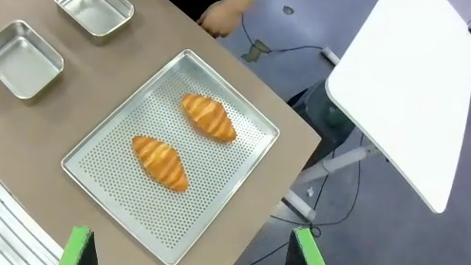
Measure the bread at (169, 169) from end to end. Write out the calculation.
Physical span ≈ 14.5 cm
Edges: (137, 137), (187, 187)
Span in pixels = √((187 − 137)² + (187 − 137)²) = 71 px
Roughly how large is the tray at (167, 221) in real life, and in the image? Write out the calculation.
Physical span ≈ 31.0 cm
Edges: (121, 105), (227, 201)
Span in pixels = √((227 − 121)² + (201 − 105)²) = 143 px
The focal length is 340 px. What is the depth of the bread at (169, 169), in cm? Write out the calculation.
Distance = focal length × physical span ÷ span in pixels = 340 × 14.5 ÷ 71 = 69.4 cm
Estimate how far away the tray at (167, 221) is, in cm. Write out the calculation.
Distance = focal length × physical span ÷ span in pixels = 340 × 31.0 ÷ 143 = 73.7 cm
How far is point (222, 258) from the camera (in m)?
0.684
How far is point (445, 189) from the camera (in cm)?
92.0
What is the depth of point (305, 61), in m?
2.099
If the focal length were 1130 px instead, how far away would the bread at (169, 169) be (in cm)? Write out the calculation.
Distance = focal length × physical span ÷ span in pixels = 1130 × 14.5 ÷ 71 = 230.8 cm
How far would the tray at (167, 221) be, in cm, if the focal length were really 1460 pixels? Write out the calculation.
Distance = focal length × physical span ÷ span in pixels = 1460 × 31.0 ÷ 143 = 316.5 cm
